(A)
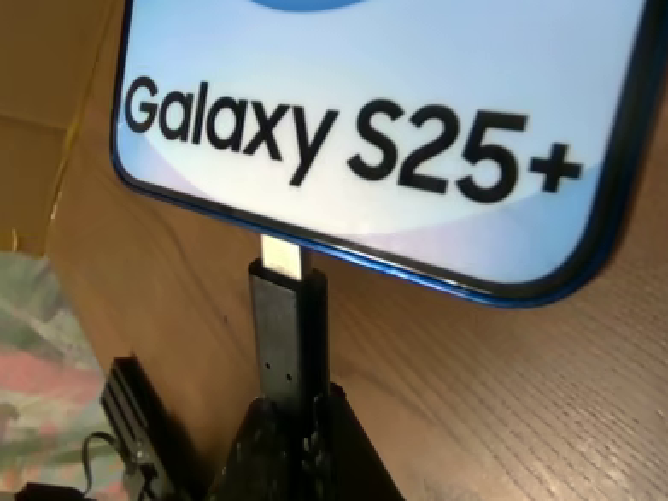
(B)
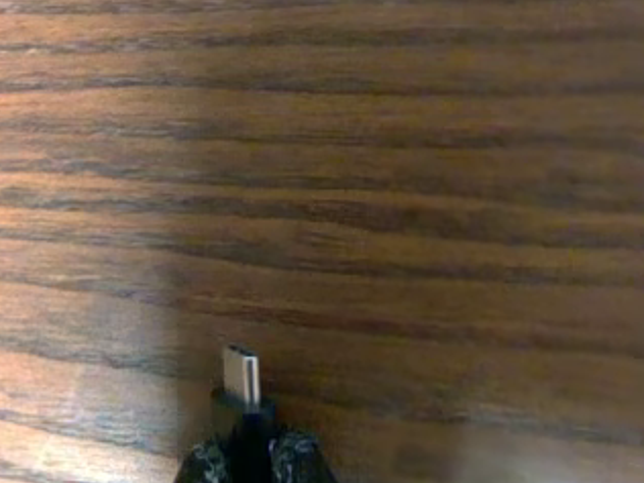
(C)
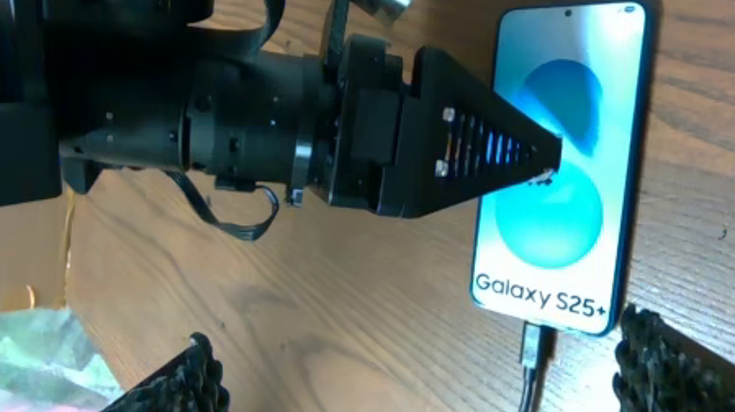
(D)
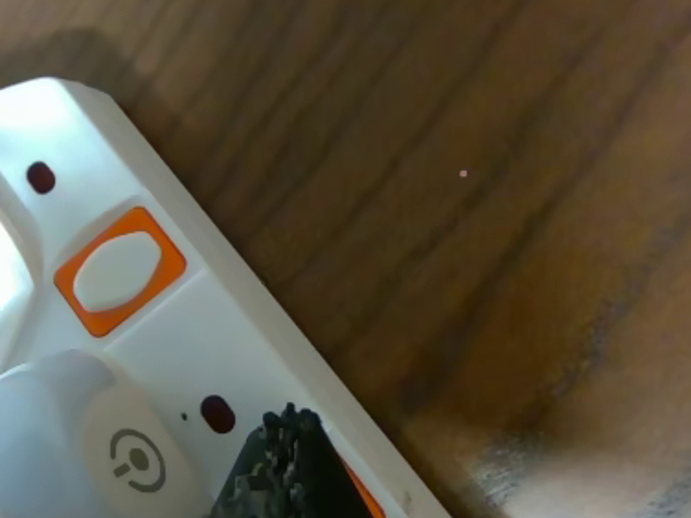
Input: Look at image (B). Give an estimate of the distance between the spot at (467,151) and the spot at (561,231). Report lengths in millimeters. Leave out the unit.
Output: 16
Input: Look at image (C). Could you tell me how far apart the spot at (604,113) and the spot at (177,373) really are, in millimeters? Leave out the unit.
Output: 215
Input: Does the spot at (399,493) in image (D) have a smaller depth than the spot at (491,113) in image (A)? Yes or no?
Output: no
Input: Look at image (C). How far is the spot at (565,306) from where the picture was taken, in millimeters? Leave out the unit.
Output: 253
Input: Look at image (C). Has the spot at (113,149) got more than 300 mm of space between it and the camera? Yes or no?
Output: no
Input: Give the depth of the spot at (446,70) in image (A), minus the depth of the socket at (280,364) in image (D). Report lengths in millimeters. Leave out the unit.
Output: -35
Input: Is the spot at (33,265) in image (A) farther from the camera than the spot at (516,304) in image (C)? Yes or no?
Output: yes
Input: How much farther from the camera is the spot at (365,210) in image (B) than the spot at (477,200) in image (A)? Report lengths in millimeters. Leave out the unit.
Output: 29
